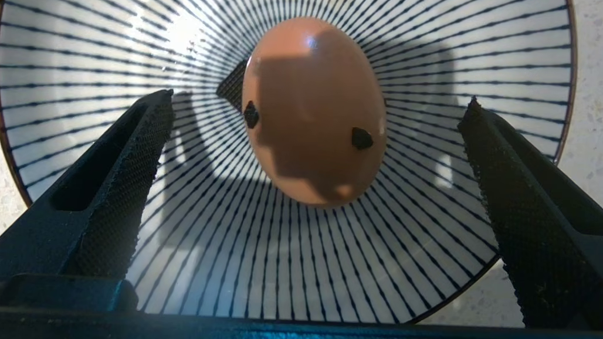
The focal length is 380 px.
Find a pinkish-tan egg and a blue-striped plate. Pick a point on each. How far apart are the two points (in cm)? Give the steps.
Pinkish-tan egg: at (310, 64), depth ≈ 10.2 cm
Blue-striped plate: at (81, 4), depth ≈ 12.2 cm
Gap in the image plane ≈ 7.6 cm
Depth gap = 12.2 − 10.2 = 2.0 cm
Total distance = √(gap in the image plane² + depth gap²) = √(7.6² + 2.0²) = 7.9 cm
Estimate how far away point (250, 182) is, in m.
0.144
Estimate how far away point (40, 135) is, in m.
0.120
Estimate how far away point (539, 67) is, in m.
0.123
